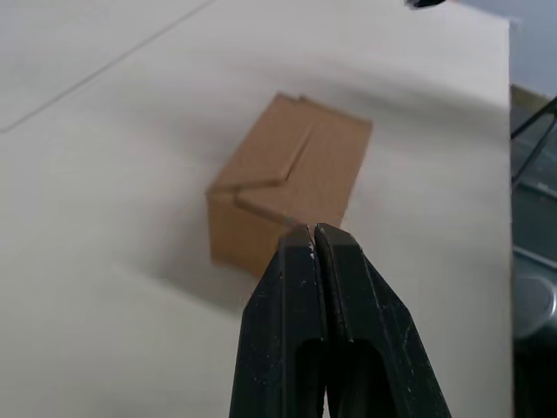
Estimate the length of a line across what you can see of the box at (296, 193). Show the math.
Actual size ≈ 6.8 cm
Edge pixels: (225, 167), (344, 211)
Apparent size = √((344 - 225)² + (211 - 167)²) = 127 px
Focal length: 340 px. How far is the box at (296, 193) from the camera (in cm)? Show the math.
Depth = focal length · actual size / apparent size = 340 · 6.8 / 127 = 18.2 cm
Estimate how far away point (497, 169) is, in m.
0.333
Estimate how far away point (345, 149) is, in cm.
21.6
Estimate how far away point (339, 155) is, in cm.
21.1
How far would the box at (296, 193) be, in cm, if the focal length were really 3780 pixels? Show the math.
Depth = focal length · actual size / apparent size = 3780 · 6.8 / 127 = 202.4 cm
